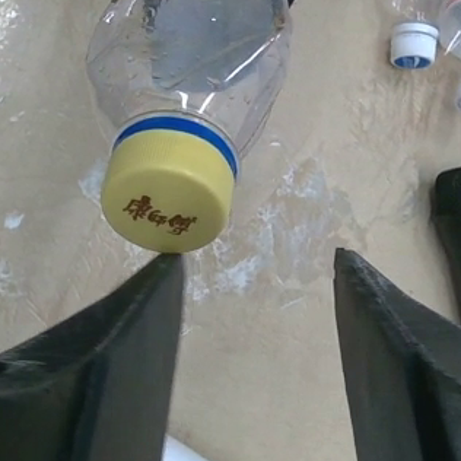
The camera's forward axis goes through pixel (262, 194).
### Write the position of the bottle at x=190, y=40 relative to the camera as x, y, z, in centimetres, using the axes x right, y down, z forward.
[-1.9, -4.0, 14.8]

